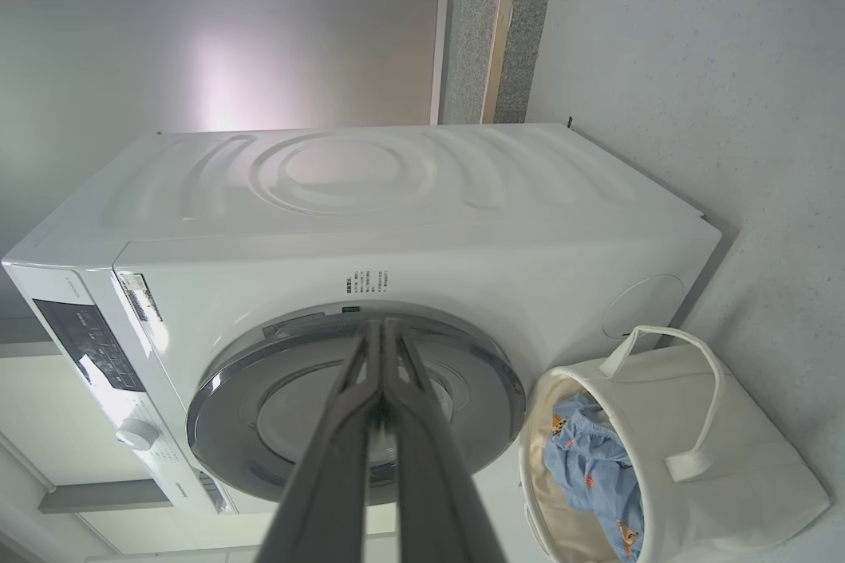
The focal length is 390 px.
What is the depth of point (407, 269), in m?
0.439
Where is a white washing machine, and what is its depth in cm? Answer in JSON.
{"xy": [203, 274], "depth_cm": 41.5}
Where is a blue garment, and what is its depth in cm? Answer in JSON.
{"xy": [590, 466], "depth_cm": 48.9}
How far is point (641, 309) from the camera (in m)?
0.523
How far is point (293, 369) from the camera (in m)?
0.491
